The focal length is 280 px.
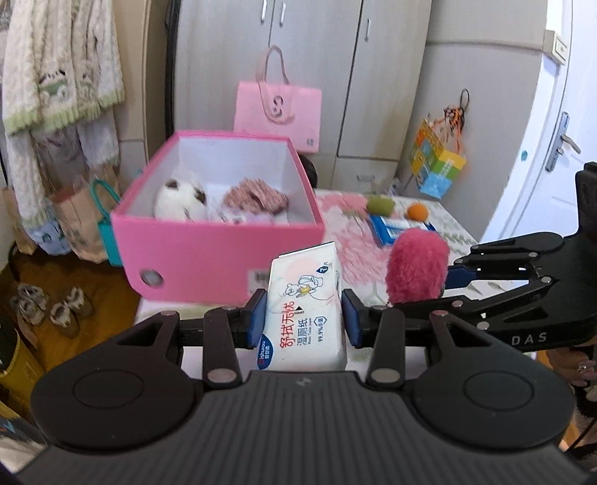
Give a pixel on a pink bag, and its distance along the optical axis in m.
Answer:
(278, 116), 0.939 m

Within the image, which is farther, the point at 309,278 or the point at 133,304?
the point at 133,304

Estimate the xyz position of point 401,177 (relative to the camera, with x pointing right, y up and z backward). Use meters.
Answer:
(0.497, 0.265, -1.308)

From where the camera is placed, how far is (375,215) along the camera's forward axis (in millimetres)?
481

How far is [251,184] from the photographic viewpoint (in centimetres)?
44.1

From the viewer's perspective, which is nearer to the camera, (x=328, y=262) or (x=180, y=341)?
(x=180, y=341)

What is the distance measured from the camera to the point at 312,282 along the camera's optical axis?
0.154 metres

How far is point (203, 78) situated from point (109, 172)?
1.799 feet

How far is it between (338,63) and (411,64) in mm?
360

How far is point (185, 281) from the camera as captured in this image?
261mm

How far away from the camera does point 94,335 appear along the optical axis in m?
0.817

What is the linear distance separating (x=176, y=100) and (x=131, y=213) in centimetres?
86.1

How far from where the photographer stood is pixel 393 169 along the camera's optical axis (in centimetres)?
133.2

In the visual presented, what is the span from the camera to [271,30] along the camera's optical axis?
835 millimetres

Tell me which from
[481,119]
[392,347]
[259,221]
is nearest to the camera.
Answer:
[392,347]

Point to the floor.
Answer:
(49, 308)

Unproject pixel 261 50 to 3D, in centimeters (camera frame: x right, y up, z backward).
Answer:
(-14.7, 67.2, -87.5)

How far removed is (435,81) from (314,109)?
1.909 feet

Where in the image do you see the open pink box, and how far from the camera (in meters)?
(220, 254), 0.248 meters

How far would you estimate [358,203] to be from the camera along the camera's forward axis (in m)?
0.543
